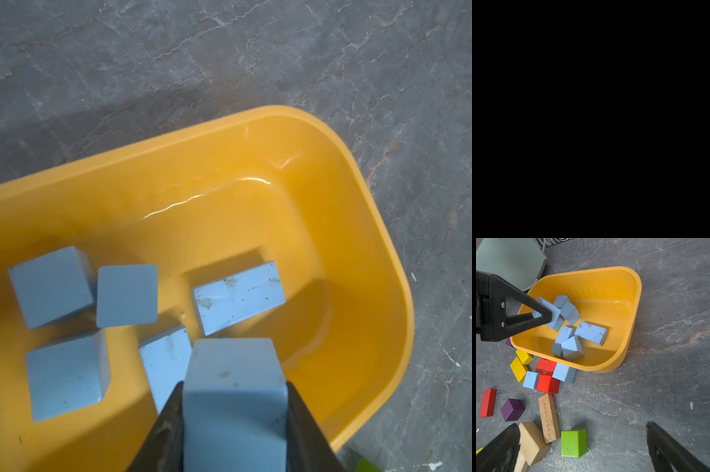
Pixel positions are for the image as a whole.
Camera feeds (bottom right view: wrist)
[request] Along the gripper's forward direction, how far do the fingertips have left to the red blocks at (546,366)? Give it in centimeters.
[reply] About 17.0 cm.
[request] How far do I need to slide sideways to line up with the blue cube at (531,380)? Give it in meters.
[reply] 0.102 m to the left.
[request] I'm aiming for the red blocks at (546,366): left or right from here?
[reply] Left.
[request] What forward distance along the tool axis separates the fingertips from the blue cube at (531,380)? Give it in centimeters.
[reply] About 14.6 cm.
